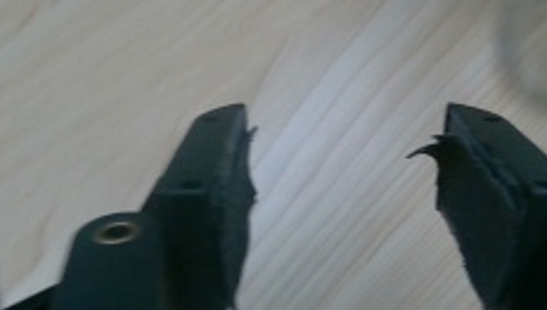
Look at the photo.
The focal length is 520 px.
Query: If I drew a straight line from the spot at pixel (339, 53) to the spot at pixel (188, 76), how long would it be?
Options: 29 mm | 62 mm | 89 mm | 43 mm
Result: 62 mm
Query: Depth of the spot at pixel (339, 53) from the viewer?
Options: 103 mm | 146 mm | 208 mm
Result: 208 mm
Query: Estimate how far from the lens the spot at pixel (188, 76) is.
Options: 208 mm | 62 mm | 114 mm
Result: 208 mm
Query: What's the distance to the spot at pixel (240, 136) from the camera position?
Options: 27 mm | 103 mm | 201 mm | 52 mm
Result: 103 mm
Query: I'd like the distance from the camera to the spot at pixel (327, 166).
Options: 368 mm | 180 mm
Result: 180 mm
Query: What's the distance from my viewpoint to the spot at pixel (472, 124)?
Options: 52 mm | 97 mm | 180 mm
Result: 97 mm
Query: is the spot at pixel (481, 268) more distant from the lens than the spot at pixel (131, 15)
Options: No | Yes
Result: No
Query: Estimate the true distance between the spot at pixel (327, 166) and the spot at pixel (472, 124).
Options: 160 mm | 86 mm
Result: 86 mm
